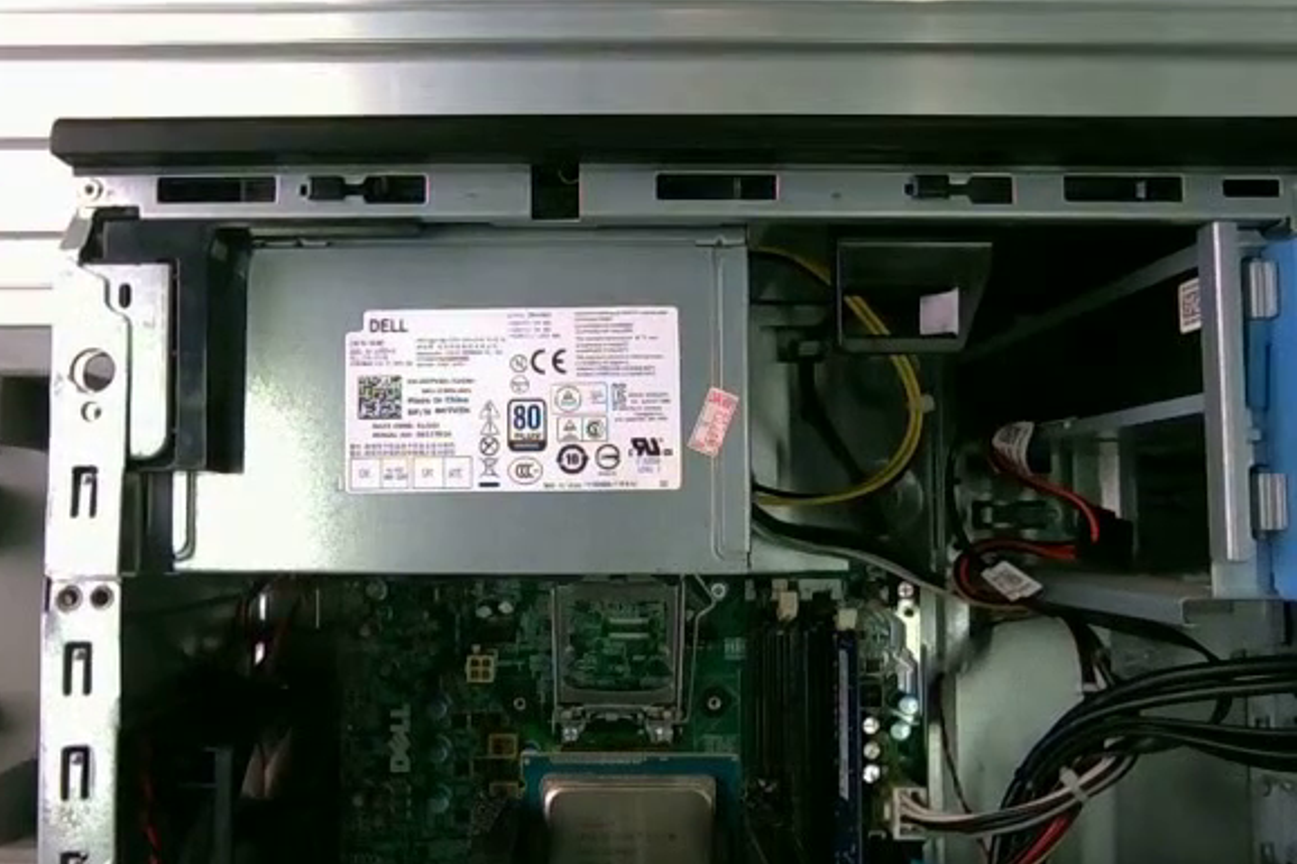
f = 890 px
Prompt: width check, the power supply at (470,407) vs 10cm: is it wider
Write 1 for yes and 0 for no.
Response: 0

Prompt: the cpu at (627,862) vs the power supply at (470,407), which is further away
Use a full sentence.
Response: Comparing the cpu at (627,862) with the power supply at (470,407), the object at greater depth is the power supply.

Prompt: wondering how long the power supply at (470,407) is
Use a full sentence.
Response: Taking its longest dimension, the power supply at (470,407) measures about 116mm.

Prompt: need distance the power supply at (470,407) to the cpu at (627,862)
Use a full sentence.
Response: Going straight from the power supply at (470,407) to the cpu at (627,862) covers 105mm.

